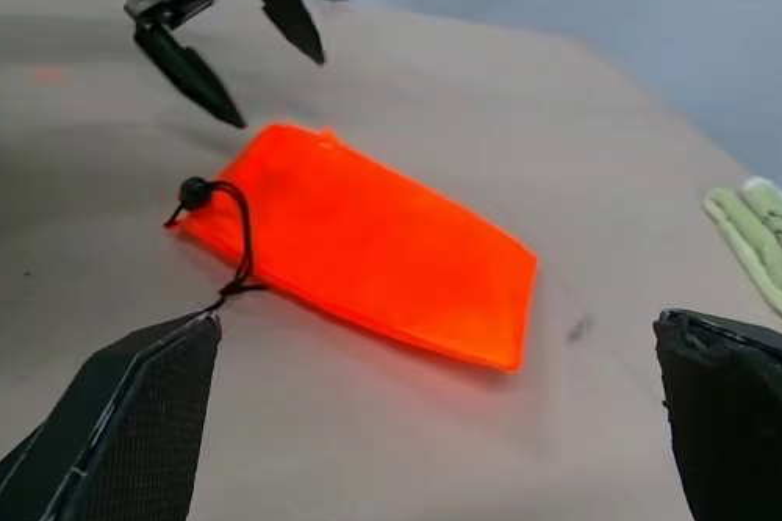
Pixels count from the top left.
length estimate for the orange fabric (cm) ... 19.0
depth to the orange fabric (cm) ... 33.7
